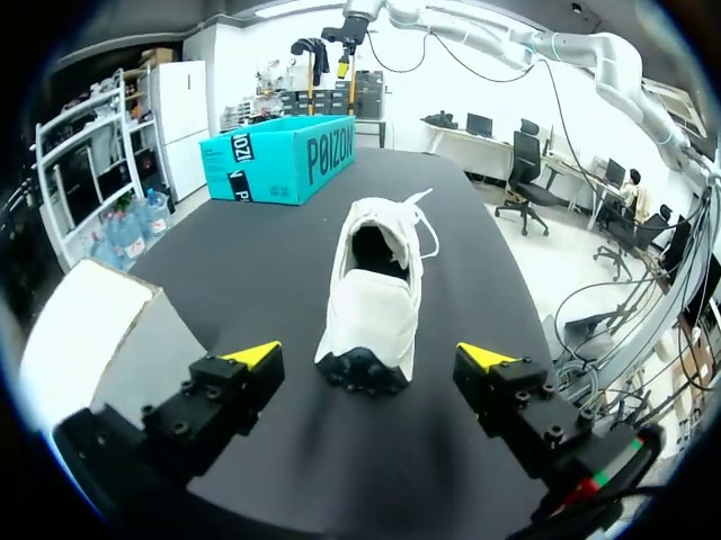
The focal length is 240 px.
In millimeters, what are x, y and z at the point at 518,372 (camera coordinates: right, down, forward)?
(51, 36, 61)

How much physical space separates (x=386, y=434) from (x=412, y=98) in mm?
3291

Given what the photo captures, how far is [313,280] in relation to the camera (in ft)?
0.99

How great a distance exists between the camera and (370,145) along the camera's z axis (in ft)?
9.84

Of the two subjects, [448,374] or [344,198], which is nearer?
[448,374]

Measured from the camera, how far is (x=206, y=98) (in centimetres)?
205.9

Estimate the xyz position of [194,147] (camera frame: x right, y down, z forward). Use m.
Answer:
(-2.211, -1.500, 2.181)

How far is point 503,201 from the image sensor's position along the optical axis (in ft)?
8.47

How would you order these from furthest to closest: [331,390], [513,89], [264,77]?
[264,77]
[513,89]
[331,390]

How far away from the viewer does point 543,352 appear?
0.22 metres

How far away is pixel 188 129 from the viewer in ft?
6.48

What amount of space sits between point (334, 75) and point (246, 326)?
3125 mm

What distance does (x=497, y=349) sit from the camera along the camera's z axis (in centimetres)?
22.9

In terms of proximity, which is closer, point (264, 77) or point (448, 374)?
point (448, 374)

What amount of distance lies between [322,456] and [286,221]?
384 millimetres

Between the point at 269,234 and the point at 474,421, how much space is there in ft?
1.30

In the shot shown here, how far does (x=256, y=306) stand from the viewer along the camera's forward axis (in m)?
0.26
